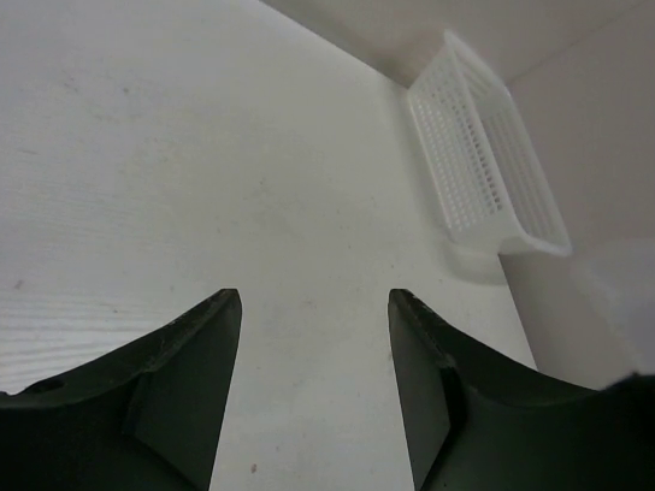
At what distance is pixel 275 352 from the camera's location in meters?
0.370

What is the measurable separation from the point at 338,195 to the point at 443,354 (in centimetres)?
43.2

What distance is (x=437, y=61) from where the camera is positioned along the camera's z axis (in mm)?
695

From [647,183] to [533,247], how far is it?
0.233 m

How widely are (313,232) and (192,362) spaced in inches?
14.18

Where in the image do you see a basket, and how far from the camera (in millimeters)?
(481, 157), 632 millimeters

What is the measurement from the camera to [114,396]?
6.9 cm

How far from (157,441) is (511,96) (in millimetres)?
913

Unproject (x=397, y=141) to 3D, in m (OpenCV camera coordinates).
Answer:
(0.101, -0.149, 0.672)

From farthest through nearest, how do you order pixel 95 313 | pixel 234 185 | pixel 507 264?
pixel 507 264, pixel 234 185, pixel 95 313

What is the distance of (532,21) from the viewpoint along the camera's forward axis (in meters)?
0.725

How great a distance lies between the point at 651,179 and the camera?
0.702 metres

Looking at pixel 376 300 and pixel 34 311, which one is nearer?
pixel 34 311

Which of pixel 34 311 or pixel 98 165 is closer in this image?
pixel 34 311

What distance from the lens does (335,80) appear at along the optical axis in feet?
1.992

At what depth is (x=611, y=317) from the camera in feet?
2.365

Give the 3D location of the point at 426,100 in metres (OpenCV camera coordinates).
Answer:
(0.152, -0.221, 0.715)

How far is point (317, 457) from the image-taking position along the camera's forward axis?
0.361 metres
